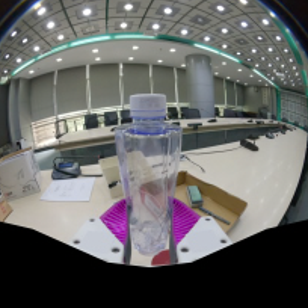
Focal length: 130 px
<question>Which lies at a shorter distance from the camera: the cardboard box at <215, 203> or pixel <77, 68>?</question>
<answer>the cardboard box at <215, 203></answer>
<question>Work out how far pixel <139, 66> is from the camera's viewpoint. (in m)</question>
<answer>approx. 4.78 m</answer>
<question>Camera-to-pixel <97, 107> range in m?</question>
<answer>approx. 4.61 m</answer>
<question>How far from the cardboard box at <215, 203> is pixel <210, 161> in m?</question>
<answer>approx. 0.42 m</answer>
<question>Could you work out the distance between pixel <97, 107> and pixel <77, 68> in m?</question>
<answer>approx. 1.92 m</answer>
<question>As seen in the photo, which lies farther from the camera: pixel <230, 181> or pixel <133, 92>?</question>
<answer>pixel <133, 92></answer>
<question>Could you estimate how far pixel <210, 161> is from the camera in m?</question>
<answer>approx. 0.82 m</answer>
